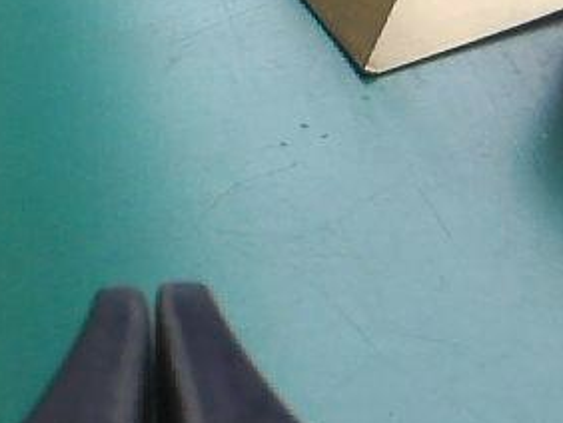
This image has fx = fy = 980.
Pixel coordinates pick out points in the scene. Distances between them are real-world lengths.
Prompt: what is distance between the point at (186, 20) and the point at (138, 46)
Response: 2.9 centimeters

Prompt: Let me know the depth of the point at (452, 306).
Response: 34.8 centimeters

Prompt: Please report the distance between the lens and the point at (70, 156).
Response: 41.5 centimeters

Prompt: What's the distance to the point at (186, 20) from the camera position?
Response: 47.7 centimeters

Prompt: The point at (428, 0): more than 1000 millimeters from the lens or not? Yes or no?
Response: no

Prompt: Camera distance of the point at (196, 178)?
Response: 39.9 centimeters

